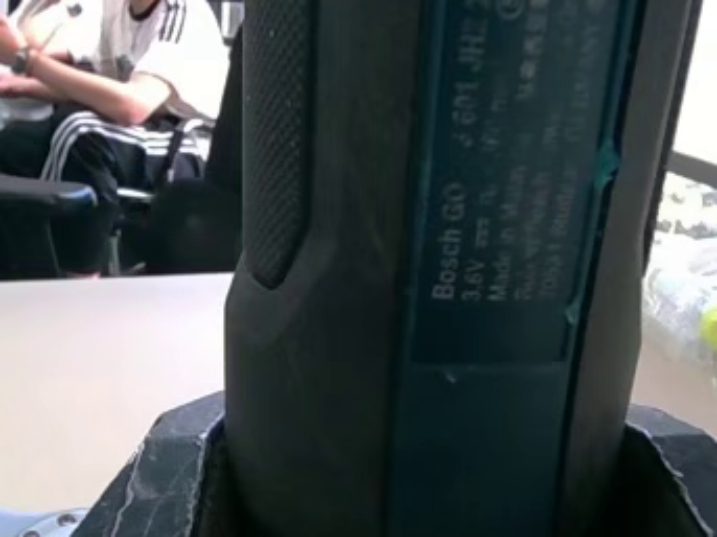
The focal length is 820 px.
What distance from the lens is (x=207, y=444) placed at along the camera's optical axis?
0.07m

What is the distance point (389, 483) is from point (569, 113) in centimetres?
3.0

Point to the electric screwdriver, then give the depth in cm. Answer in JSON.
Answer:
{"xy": [469, 245], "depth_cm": 5.8}

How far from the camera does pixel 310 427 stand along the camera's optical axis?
0.07 metres

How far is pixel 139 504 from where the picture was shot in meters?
0.07

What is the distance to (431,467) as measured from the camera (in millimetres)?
63

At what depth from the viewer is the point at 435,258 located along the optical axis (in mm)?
58

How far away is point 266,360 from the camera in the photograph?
66 mm

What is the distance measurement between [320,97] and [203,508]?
34 millimetres

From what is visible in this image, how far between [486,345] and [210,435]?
0.100 ft

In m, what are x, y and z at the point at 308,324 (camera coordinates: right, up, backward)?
(-0.004, -0.004, -0.062)

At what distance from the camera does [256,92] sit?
63 mm

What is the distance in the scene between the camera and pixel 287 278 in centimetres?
6.3

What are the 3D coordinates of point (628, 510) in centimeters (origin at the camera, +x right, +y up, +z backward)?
(2.5, -2.2, -7.4)
